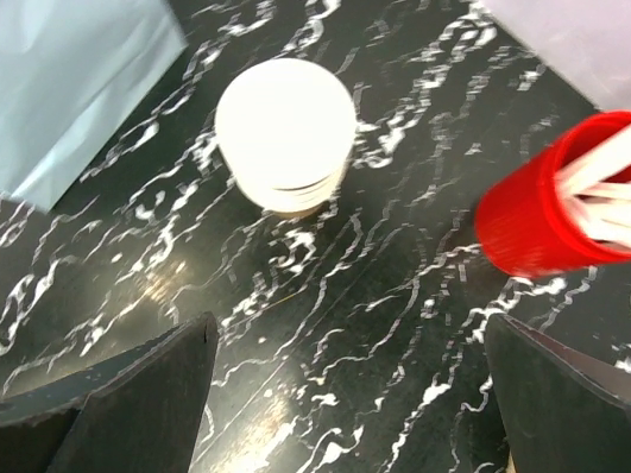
[request] Horizontally, is the gripper to the left or right of the red cup seen at x=529, y=235 in the frame?
[reply] left
[request] Tell me whether the red cup seen at x=529, y=235 is left or right of the white paper bag seen at x=71, y=45 in the image.
[reply] right
[request] To bring the red cup seen at x=529, y=235 to the top cup seen at x=285, y=114, should the robot move it toward the left or the right side of the image?
[reply] left
[request] To get to the top cup seen at x=285, y=114, does the red cup seen at x=529, y=235 need to travel up or down in the frame?
[reply] up
